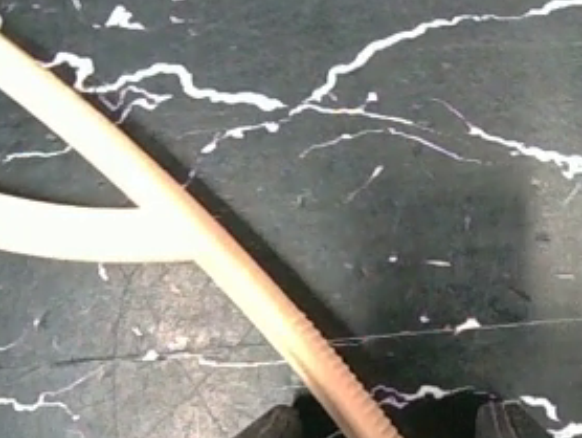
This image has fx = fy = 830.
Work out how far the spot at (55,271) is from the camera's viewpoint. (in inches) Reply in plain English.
Its depth is about 6.4 inches.
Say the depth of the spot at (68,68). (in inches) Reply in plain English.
Somewhere near 6.4 inches.
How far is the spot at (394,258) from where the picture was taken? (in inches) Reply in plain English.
5.9 inches.
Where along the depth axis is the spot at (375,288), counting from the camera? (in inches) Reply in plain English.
Looks like 5.9 inches.
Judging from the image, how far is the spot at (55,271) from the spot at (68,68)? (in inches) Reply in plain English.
Straight line: 1.5 inches.
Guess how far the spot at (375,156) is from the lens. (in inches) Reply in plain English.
Depth: 6.0 inches.
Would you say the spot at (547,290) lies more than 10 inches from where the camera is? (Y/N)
N
